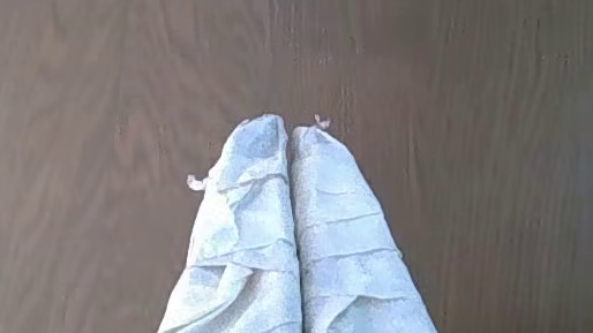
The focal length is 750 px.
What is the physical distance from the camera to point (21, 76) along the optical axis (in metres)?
0.64

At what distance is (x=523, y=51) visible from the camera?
67.4cm

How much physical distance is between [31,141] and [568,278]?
466 millimetres

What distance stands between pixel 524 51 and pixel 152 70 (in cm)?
32.0

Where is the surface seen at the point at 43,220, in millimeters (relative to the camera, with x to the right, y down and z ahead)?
(-218, 47, 626)

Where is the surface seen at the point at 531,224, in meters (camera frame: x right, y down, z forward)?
(0.192, 0.049, 0.652)

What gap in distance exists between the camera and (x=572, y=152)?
664 millimetres

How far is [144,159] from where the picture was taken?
0.64 metres

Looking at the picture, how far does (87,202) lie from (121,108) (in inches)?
3.40

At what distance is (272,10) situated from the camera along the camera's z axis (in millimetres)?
666

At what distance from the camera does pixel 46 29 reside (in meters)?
0.65

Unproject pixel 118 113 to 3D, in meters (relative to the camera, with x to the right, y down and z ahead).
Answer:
(-0.156, -0.046, 0.644)

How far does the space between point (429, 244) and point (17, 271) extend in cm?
34.8

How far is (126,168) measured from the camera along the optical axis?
25.12 inches

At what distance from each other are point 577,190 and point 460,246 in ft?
0.35

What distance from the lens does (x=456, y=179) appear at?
65.4 centimetres

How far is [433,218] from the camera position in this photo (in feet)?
2.12

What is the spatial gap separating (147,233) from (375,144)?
0.21 meters
